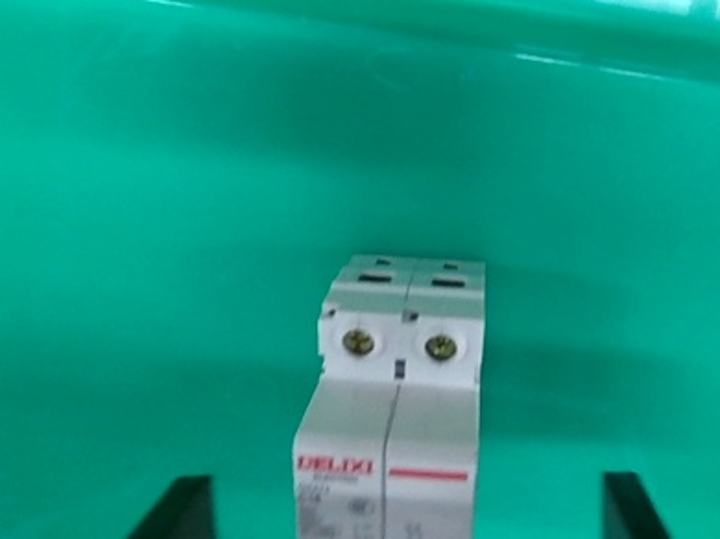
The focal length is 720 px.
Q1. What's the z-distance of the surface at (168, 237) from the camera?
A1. roughly 20 centimeters

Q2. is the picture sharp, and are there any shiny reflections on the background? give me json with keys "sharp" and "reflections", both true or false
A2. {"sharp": false, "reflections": true}

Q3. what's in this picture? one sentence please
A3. a white delixi two-pole circuit breaker sits on a shiny green surface, with dark gripper tips poking in at the bottom edge.

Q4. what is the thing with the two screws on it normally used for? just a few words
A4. cutting power during electrical faults

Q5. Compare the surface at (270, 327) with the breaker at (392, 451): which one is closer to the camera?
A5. the breaker at (392, 451)

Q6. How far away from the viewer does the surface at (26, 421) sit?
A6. roughly 23 centimeters

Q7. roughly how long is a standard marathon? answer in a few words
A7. about 42 kilometres

